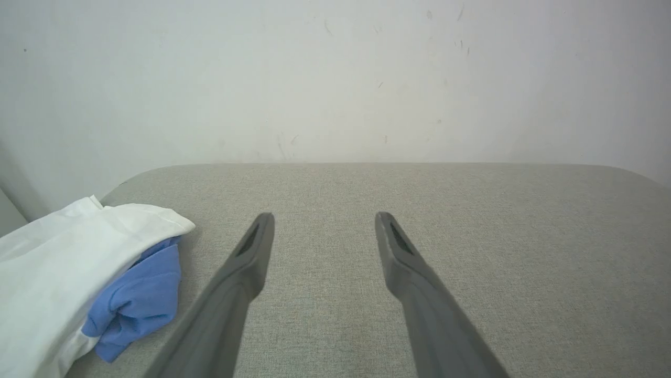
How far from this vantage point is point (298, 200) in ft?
1.241

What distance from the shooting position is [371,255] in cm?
28.5

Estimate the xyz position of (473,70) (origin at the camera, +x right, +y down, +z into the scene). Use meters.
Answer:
(0.313, -0.250, 0.564)

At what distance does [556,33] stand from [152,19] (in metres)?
0.837

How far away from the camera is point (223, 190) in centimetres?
41.3

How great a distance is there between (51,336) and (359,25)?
1.982ft

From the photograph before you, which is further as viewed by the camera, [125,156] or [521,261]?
[125,156]

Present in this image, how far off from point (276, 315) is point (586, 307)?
29.9cm

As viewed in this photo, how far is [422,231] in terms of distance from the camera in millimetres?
320

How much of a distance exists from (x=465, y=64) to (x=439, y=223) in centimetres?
41.5

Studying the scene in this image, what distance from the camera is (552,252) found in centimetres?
29.3

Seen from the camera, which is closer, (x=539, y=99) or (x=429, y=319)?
(x=429, y=319)

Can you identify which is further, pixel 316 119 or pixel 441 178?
pixel 316 119

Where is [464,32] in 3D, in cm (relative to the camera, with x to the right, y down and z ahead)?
(27.2, -31.2, 52.3)

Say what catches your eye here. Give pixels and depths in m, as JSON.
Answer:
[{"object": "garment", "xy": [57, 272], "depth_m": 0.217}]

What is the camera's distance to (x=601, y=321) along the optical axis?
22.8cm

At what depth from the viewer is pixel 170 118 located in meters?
0.604

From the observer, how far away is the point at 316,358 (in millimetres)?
207
